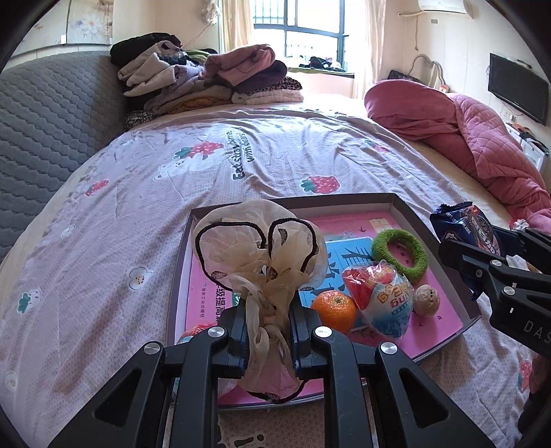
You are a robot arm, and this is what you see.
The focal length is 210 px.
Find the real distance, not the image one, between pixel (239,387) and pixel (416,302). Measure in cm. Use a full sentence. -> Pixel (416,302) lies at a distance from pixel (239,387) of about 18 centimeters.
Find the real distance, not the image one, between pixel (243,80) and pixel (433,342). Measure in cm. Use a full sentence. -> Pixel (433,342) lies at a distance from pixel (243,80) of about 113 centimeters.
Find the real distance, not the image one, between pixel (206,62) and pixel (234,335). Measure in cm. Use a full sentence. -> Pixel (234,335) lies at a distance from pixel (206,62) of about 122 centimeters.
